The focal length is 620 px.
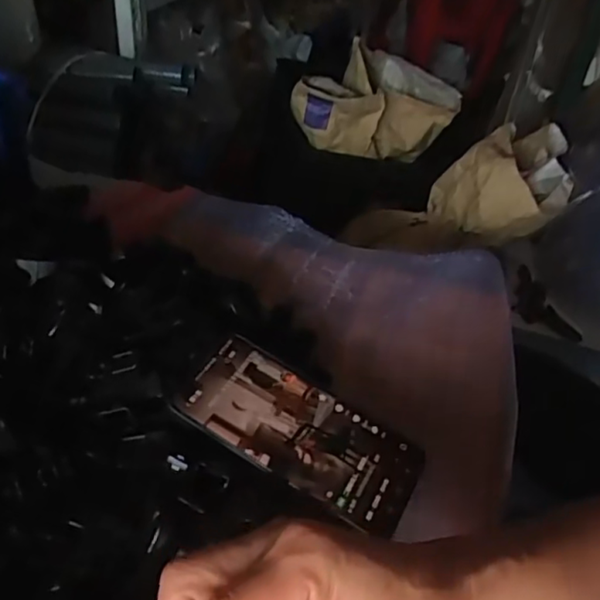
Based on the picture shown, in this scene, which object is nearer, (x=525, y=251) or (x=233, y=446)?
(x=233, y=446)

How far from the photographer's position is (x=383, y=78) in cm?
126.6

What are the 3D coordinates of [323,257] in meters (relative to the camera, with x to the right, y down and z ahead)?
(0.024, -0.043, 0.625)

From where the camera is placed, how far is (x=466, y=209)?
0.898 metres

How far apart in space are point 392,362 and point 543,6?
874 millimetres

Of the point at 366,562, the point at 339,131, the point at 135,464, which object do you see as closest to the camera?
the point at 366,562

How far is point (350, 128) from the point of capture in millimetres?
1229

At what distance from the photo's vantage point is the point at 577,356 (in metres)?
0.914

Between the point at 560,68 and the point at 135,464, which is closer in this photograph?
the point at 135,464

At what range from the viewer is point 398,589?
0.746 ft

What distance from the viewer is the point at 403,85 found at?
4.266 feet

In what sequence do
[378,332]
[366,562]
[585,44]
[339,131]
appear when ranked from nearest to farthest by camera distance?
1. [366,562]
2. [378,332]
3. [585,44]
4. [339,131]

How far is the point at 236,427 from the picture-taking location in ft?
1.289

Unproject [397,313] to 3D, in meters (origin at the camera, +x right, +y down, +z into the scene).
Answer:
(0.088, 0.012, 0.561)

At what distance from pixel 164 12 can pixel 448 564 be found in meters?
1.071

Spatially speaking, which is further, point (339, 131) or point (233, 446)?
point (339, 131)

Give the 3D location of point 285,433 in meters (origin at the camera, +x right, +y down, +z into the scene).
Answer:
(-0.009, 0.086, 0.400)

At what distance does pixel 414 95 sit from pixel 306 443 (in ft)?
3.584

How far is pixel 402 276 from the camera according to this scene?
1.975 feet

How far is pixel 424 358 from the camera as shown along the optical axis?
1.692 ft

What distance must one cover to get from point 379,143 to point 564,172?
1.373 ft

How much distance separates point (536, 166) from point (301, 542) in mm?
847

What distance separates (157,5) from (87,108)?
12.55 inches
